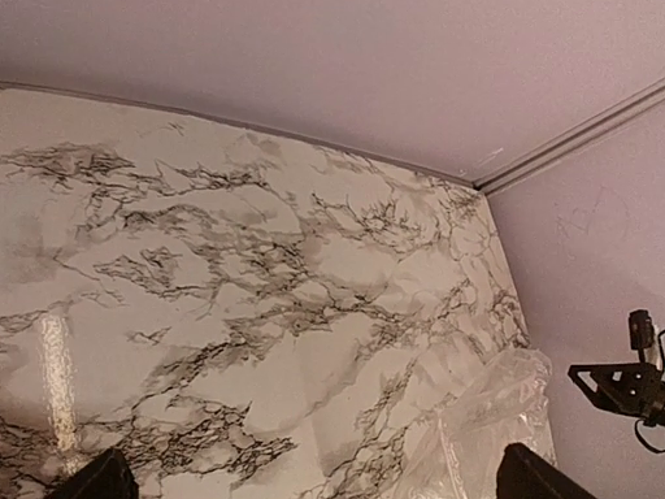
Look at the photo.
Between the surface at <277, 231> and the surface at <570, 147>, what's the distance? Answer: 60.1 cm
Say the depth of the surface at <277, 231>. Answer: 42.8 cm
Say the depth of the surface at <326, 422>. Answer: 38.1 cm
